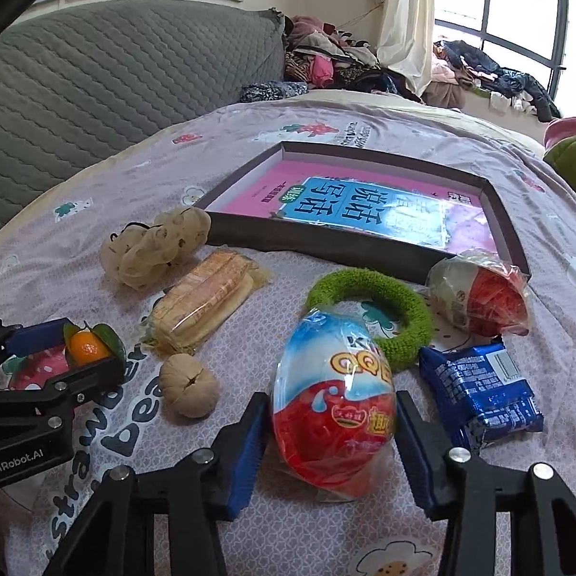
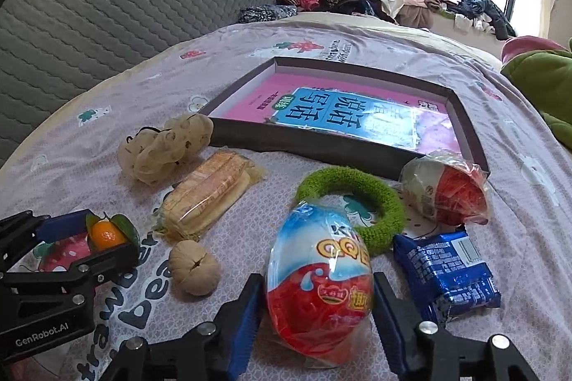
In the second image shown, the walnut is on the left.
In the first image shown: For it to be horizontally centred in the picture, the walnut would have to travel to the right.
